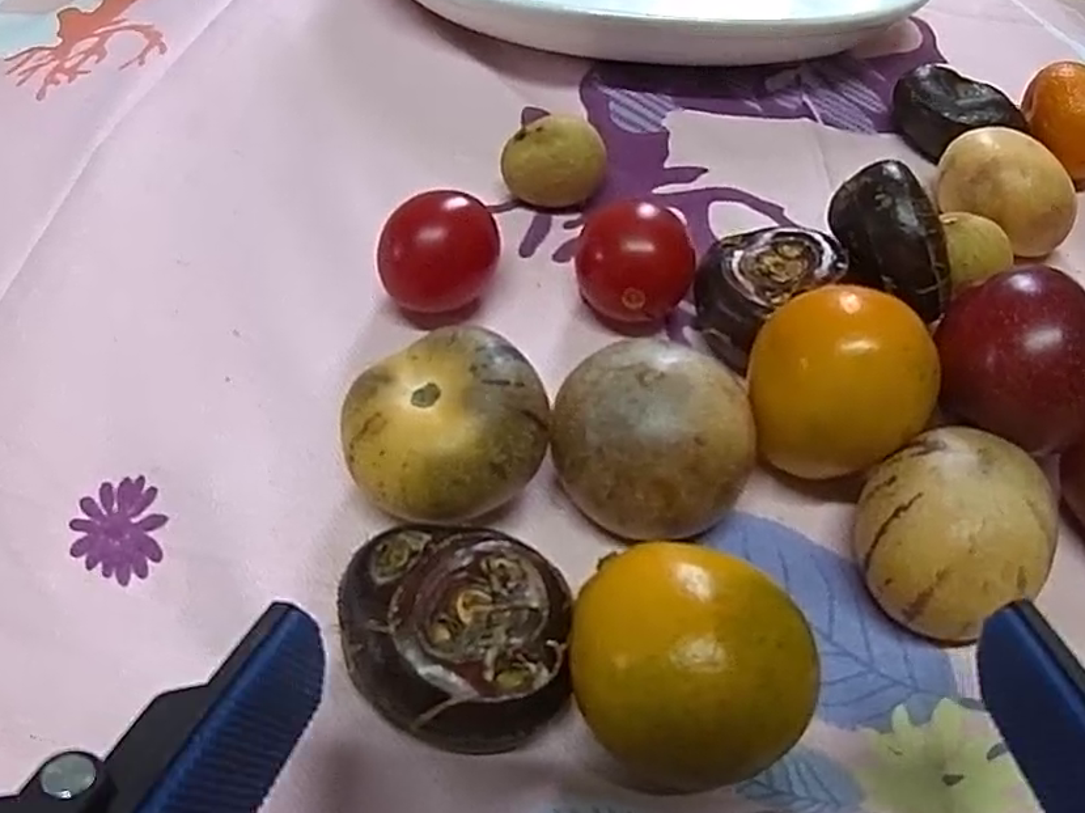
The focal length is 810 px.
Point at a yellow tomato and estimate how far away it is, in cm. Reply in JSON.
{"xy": [847, 364], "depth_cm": 14.7}
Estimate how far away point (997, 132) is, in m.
0.225
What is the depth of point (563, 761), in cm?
12.7
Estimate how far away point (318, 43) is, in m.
0.281
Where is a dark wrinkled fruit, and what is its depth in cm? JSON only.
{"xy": [891, 233], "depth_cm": 18.2}
